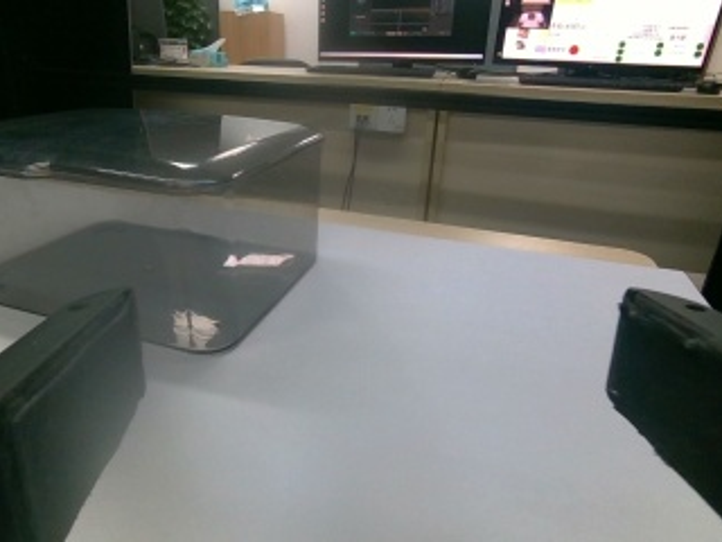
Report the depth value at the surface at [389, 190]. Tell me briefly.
1.59 metres from the camera.
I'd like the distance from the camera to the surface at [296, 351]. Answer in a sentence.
I'd say 0.28 metres.
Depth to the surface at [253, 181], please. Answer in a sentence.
The surface at [253, 181] sits about 0.27 metres away.
